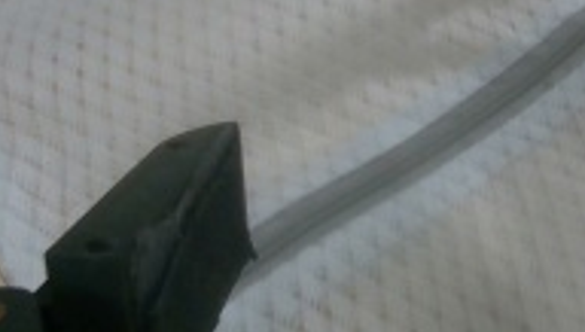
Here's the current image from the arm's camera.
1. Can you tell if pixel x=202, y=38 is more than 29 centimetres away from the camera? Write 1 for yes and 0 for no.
0
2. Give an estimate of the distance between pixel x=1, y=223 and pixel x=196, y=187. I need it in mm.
Approx. 104 millimetres
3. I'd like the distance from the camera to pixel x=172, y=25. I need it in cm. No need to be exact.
Approx. 19 centimetres
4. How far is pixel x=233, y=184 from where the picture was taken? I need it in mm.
Approx. 92 millimetres
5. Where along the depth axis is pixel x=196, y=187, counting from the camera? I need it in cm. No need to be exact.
Approx. 8 centimetres
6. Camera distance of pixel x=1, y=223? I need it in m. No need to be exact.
Approx. 0.17 metres
